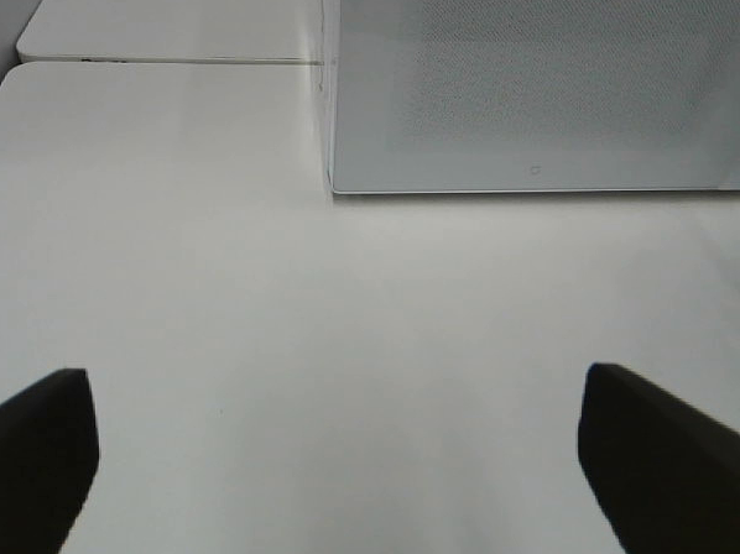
In this picture, the microwave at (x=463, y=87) is left of the gripper or right?
right

What is the remaining forward travel for the fingers to reach the microwave? I need it in cm. Digits only.
36.0

State the up/down offset of the microwave from the gripper's pointing line in the tool frame. I need it in cm.
up by 2.6

